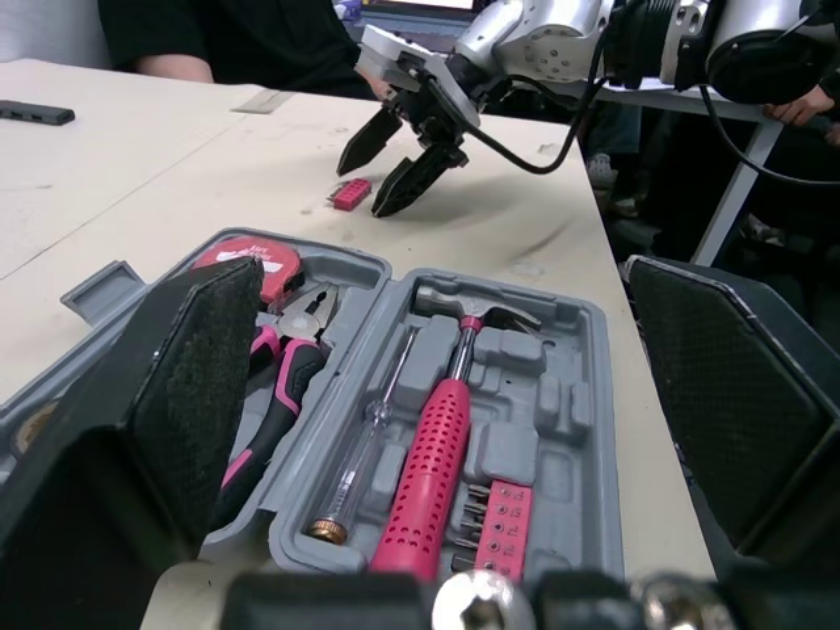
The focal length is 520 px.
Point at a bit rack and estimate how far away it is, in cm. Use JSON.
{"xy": [492, 521], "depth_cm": 18.5}
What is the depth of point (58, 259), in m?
0.335
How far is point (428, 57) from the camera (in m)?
0.355
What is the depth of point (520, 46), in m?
0.369
